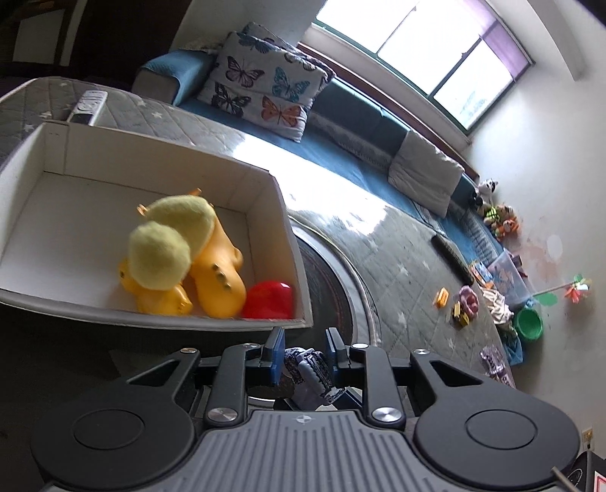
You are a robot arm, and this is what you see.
Operator: Measure how much further back the point at column 322, row 295 is relative to the point at column 203, row 331. (Unit: m) Format: JSON
Robot: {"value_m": 0.177}
Operator: Could you estimate how far the point at column 349, row 165 is from the camera? (Unit: m) Format: JSON
Robot: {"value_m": 1.593}
Operator: Give me the depth of the point at column 158, row 236. (Unit: m) Format: JSON
Robot: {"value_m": 0.158}
Operator: Figure out whether the point at column 505, row 97 or the point at column 251, row 227 is nearer the camera. Format: JSON
Robot: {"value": "point at column 251, row 227"}
